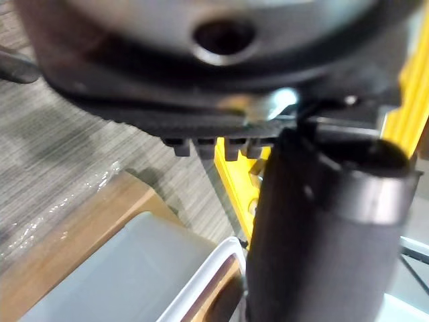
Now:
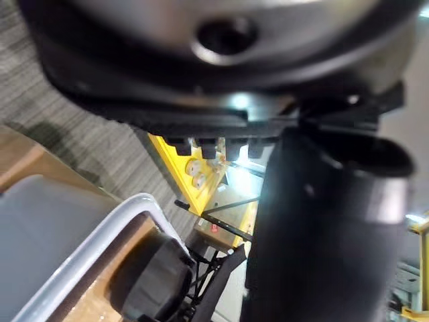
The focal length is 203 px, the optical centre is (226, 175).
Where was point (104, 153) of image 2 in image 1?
[183, 191]
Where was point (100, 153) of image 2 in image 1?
[181, 192]
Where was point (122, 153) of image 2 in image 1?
[196, 191]
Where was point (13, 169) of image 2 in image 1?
[133, 206]
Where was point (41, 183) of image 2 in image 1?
[152, 219]
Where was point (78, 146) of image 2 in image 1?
[167, 186]
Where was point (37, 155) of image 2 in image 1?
[149, 197]
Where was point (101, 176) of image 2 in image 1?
[179, 210]
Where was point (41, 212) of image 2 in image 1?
[155, 244]
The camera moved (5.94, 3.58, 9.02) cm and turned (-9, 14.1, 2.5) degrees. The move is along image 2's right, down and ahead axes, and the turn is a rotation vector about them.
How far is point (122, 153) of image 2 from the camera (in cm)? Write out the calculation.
Match in image 1: (196, 191)
Lens distortion: small
With the camera's turn undone = (196, 191) rotated by (9, -14.1, -2.5) degrees = (142, 161)
Parallax in x = 142 − 122 = 20 px
Pixels from centre = 142 − 226 = -84 px
Depth = (focal length × move right − pixels from centre × move ahead) ÷ parallax = (203 × 5.94 − (-84) × 9.02) ÷ 20 = (1205.82 − (-757.68)) ÷ 20 = 1963.5 ÷ 20 = 98.2 cm
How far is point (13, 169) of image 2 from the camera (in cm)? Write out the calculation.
Match in image 1: (133, 206)
Lens distortion: too large to triangulate
Depth by eye ≈ 45.9 cm
